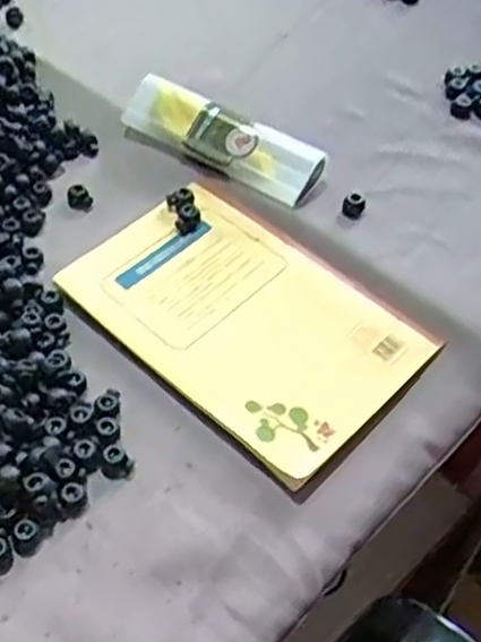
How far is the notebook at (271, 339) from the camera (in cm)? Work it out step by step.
Edges: (117, 233), (358, 440)
Actual size: about 19.9 cm
Size in the image = sqrt((358 - 117)^2 + (440 - 233)^2) = 318 px
Focal length: about 790 px
Depth = focal length * actual size / size in the image = 790 * 19.9 / 318 = 49.4 cm
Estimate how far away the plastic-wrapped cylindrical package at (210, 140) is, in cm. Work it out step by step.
Edges: (133, 94), (316, 184)
Actual size: about 14.5 cm
Size in the image = sqrt((316 - 133)^2 + (184 - 94)^2) = 204 px
Depth = focal length * actual size / size in the image = 790 * 14.5 / 204 = 56.2 cm
